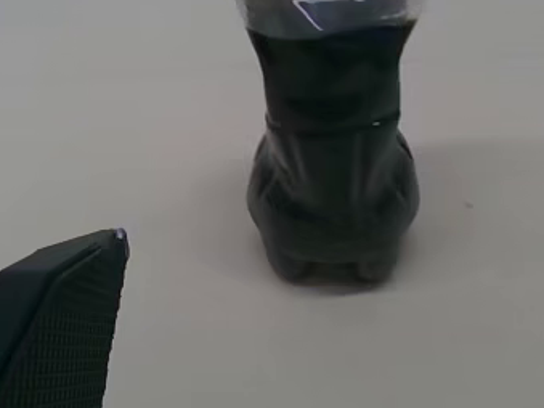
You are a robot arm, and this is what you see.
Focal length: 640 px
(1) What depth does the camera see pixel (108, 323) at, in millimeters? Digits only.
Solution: 93
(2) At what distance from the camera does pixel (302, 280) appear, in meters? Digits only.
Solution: 0.210
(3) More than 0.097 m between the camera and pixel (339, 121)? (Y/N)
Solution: Y
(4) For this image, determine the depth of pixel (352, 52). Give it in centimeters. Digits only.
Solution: 15.5
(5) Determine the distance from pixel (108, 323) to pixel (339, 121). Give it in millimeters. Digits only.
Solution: 92
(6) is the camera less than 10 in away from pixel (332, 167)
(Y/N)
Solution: Y
